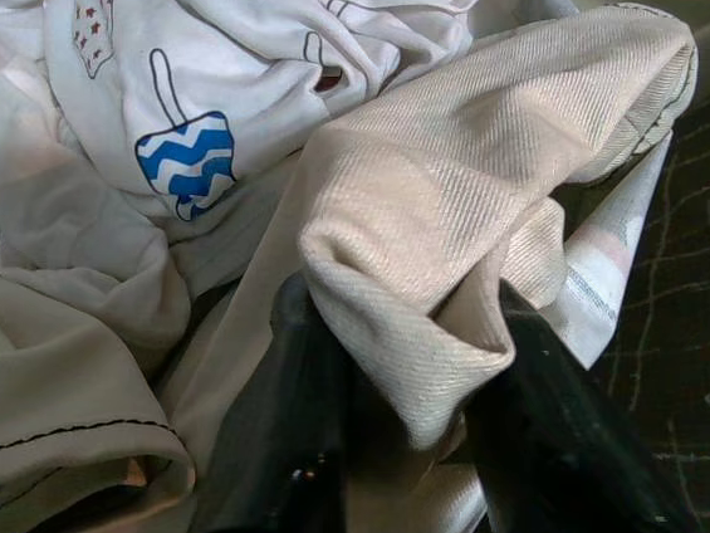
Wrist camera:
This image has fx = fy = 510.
Which sits further from the lens, the cream woven cloth at column 484, row 208 or the surface at column 10, row 186? Answer: surface at column 10, row 186
Which sits further from the lens, the surface at column 334, row 132 or the surface at column 661, row 72? Answer: surface at column 661, row 72
Which sits further from the lens, the surface at column 199, row 223 or the surface at column 483, row 73? Answer: surface at column 199, row 223
Where along the depth axis is the surface at column 551, row 34, counting from the camera, in metres? Roughly is fine. Just the number. Answer: 0.12
What distance separates the surface at column 593, row 97 from the camera, in metres? Roughly is fine. Just the number. Answer: 0.11
Determine the distance from the cream woven cloth at column 484, row 208 to the surface at column 661, row 72. In metres, please. Roughly is fine. Just the number. Answer: 0.08
